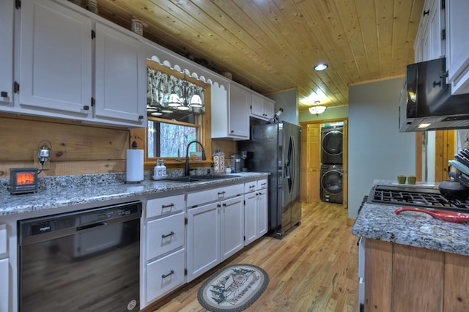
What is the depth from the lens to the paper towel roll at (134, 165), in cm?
193.9
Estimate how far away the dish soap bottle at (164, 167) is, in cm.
228.9
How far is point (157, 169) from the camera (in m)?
2.234
